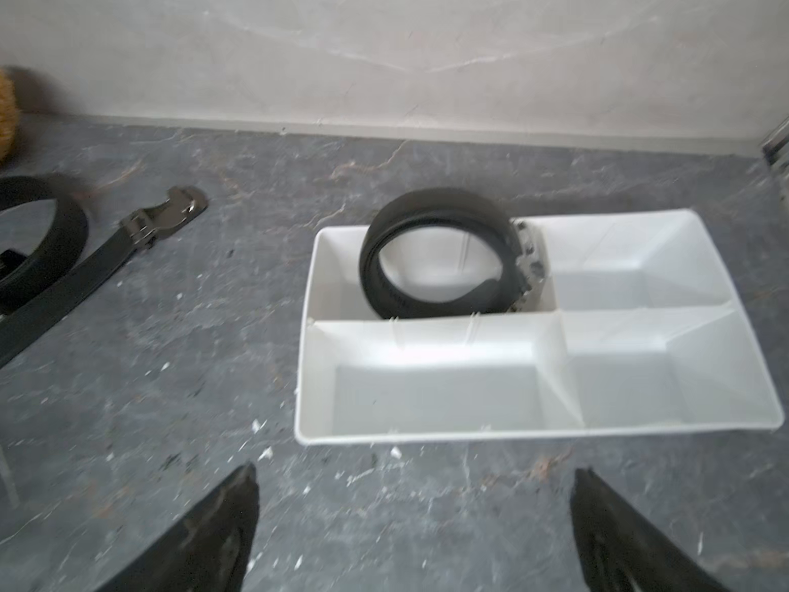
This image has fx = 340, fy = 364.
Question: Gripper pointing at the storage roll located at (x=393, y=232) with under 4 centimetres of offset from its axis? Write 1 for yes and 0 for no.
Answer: 1

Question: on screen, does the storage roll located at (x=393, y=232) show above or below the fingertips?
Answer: above

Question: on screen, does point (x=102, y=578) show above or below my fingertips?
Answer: below

